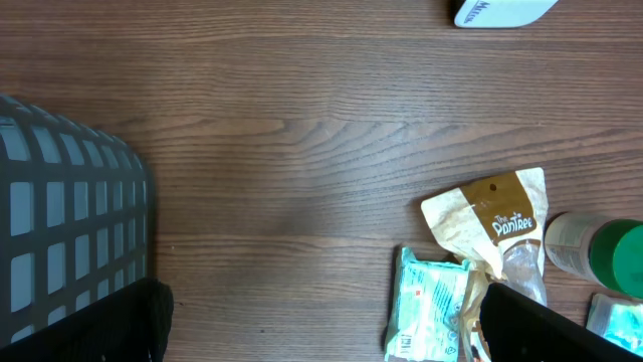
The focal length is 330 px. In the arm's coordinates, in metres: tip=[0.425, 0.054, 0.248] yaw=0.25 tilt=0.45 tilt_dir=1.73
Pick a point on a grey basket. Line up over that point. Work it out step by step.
Grey basket: pixel (76, 187)
Spot straight below the gripper: (312, 212)
Gap right in the picture ≈ -0.145 m
Gap up in the picture ≈ 0.029 m
Picture right, in the arm's axes = (cos(yaw), sin(yaw)) = (cos(0.25), sin(0.25)) = (0.969, 0.247)
Picture up, in the arm's axes = (-sin(yaw), cos(yaw)) = (-0.247, 0.969)
Move = gap right × picture right + gap up × picture up = -0.145 × (0.969, 0.247) + 0.029 × (-0.247, 0.969) = (-0.148, -0.008) m
Goal = tip + move = (0.425, 0.054) + (-0.148, -0.008) = (0.277, 0.046) m
Length of the move = √((-0.148)² + (-0.008)²) = 0.148 m
Lined up before moving (within 0.02 m)? 0.148 ≥ 0.02, so no
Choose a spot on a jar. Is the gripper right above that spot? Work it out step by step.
Jar: pixel (593, 241)
Spot straight below the gripper: (312, 212)
Gap right in the picture ≈ 0.257 m
Gap up in the picture ≈ -0.020 m
Picture right, in the arm's axes = (cos(yaw), sin(yaw)) = (cos(0.25), sin(0.25)) = (0.969, 0.247)
Picture up, in the arm's axes = (-sin(yaw), cos(yaw)) = (-0.247, 0.969)
Move = gap right × picture right + gap up × picture up = 0.257 × (0.969, 0.247) + (-0.020) × (-0.247, 0.969) = (0.254, 0.044) m
Goal = tip + move = (0.425, 0.054) + (0.254, 0.044) = (0.679, 0.098) m
Length of the move = √(0.254² + 0.044²) = 0.258 m
Lined up (within 0.02 m)? 0.258 ≥ 0.02, so no
